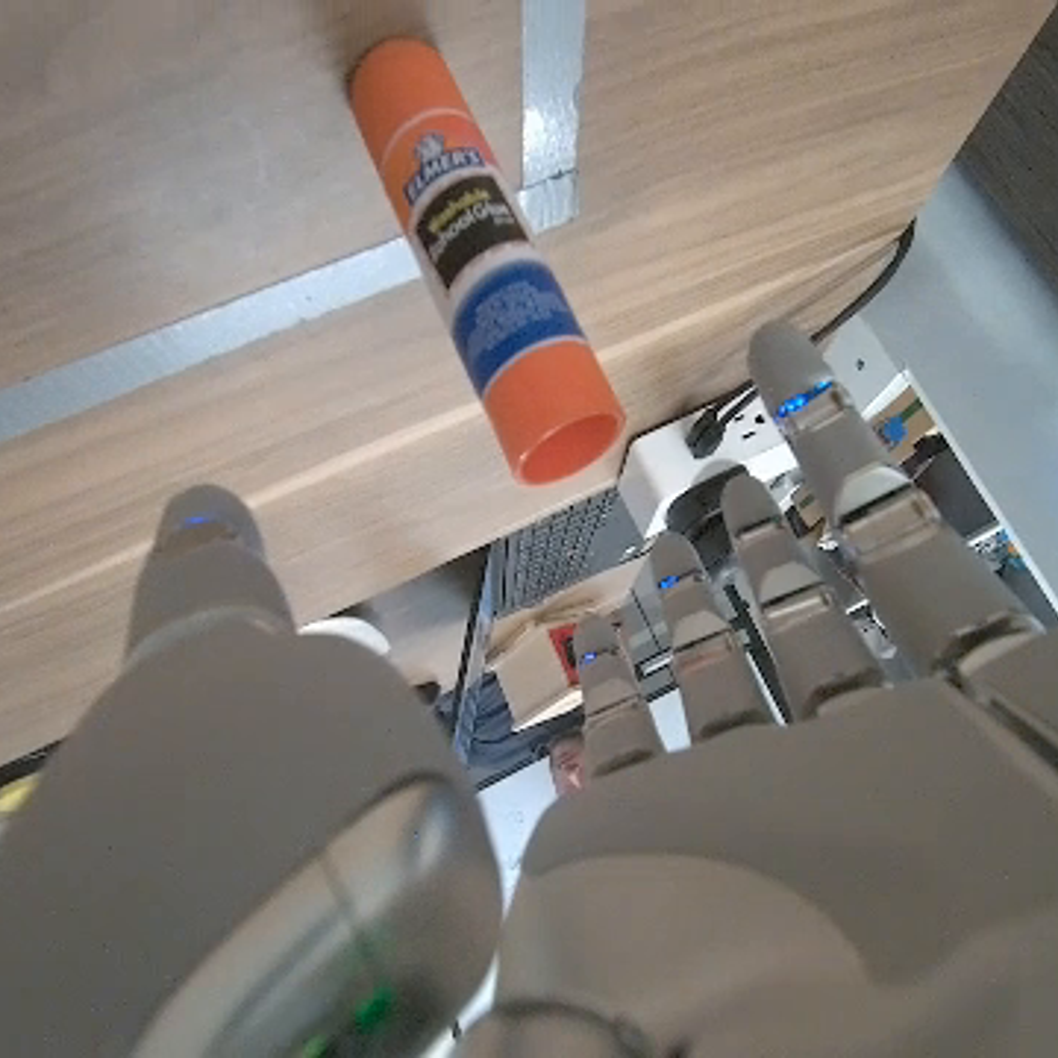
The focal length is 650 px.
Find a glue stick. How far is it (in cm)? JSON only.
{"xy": [551, 407], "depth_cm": 13.2}
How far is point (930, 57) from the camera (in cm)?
24.6
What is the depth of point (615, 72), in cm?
19.0
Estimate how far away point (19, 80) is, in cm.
13.1
